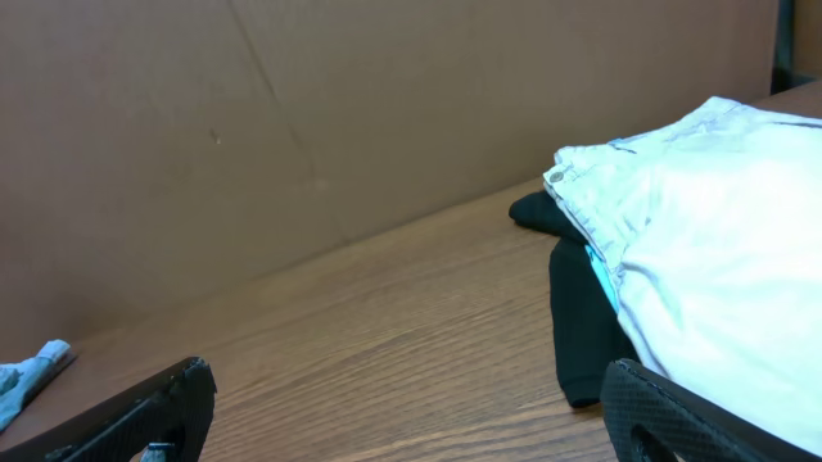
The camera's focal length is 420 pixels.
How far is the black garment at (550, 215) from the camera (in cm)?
48.4
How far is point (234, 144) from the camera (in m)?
0.573
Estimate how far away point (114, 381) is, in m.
0.543
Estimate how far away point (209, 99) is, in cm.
54.2
